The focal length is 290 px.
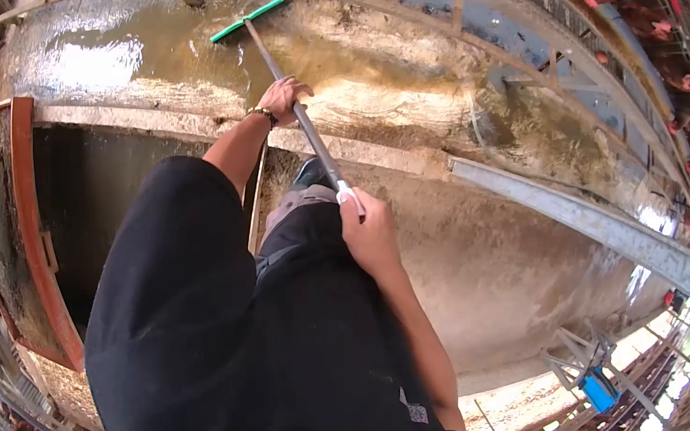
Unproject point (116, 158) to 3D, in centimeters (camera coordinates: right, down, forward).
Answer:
(-112.8, -27.2, 109.3)

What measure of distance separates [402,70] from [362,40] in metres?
0.23

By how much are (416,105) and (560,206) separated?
880 mm

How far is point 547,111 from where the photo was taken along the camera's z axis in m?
1.44

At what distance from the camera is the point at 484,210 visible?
4.991ft

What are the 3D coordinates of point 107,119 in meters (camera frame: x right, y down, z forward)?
(-0.960, -0.381, 0.836)

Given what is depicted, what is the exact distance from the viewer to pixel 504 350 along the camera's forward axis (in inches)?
75.54

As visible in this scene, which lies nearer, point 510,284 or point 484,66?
point 484,66

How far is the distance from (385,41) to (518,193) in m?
0.90

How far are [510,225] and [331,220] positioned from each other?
1.53 m

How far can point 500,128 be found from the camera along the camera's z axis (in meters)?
1.37

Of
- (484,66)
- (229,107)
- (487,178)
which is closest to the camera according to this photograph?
(487,178)

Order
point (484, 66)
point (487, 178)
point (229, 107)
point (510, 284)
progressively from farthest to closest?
point (510, 284) → point (484, 66) → point (229, 107) → point (487, 178)

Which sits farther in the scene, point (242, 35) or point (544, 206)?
point (242, 35)

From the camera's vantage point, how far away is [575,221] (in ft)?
1.79

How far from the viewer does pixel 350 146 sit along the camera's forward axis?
105.6cm

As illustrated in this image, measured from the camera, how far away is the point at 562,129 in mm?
1523

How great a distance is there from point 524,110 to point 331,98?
112.9 cm

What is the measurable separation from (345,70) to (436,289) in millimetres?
1296

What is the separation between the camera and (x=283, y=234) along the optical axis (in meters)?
0.46

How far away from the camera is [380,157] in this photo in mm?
1091

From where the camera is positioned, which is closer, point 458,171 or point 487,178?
point 487,178

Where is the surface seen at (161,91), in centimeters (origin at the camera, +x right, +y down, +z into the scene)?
(-82.5, -55.7, 103.3)
